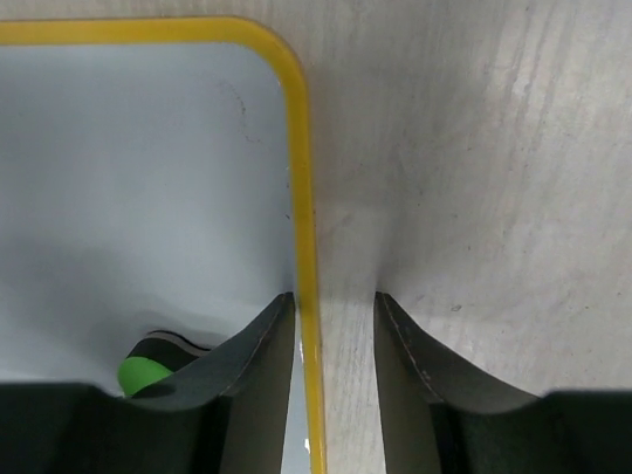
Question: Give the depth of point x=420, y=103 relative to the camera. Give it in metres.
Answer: 0.123 metres

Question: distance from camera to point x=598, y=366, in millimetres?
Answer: 147 millimetres

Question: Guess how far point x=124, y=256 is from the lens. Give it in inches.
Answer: 6.5 inches

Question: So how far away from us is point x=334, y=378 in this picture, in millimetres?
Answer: 170 millimetres

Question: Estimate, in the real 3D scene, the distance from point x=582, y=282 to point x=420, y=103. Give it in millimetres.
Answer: 73 millimetres

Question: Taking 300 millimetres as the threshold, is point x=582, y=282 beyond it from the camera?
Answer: No

